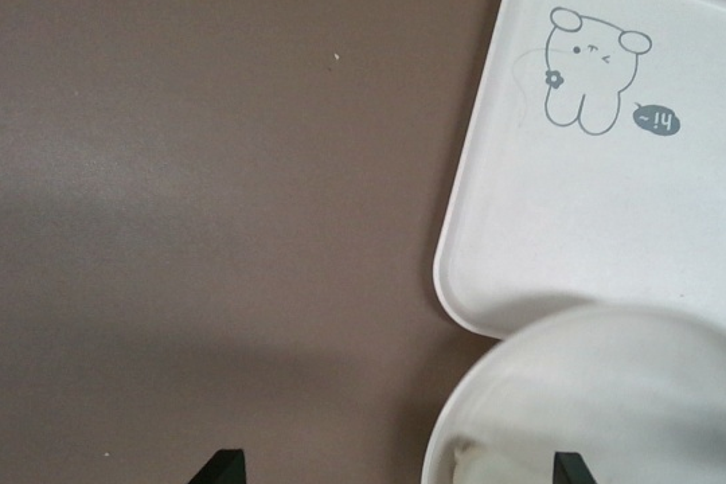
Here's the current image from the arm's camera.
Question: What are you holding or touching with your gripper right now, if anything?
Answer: I don't appear to be holding anything between my gripper fingers.

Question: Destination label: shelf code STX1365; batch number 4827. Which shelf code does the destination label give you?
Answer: Shelf code STX1365

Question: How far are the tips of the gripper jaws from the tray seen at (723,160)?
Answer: Approximately 25.9 centimetres.

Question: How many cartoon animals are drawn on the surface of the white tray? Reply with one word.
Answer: One

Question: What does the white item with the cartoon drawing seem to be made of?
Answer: It seems to be made of plastic.

